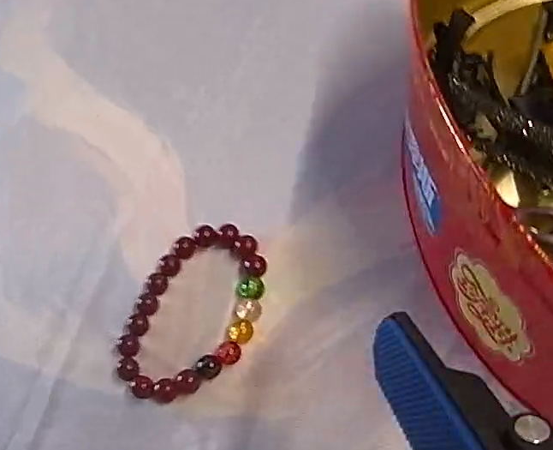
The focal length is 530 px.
[request] Need the closer of the round red tin near (471, 256) and the white-clothed table near (35, 138) to the camera.
[reply] The round red tin
[request] Need the closer of point (150, 21) and point (108, 387) to the camera.
[reply] Point (108, 387)
[request] Need the closer of point (76, 213) and point (551, 219) to the camera.
[reply] Point (551, 219)
[request] Need the closer of point (53, 427) and point (212, 36) to the camera.
[reply] Point (53, 427)
[request] I'm wondering how far the round red tin near (471, 256) is from the white-clothed table near (35, 138). Use mm.
[reply] Roughly 244 millimetres
[request] Point (150, 21) is how far from point (551, 219) in mm?
[reply] Roughly 262 millimetres
[request] I'm checking: point (327, 260) further than 300 millimetres from the camera?
[reply] No
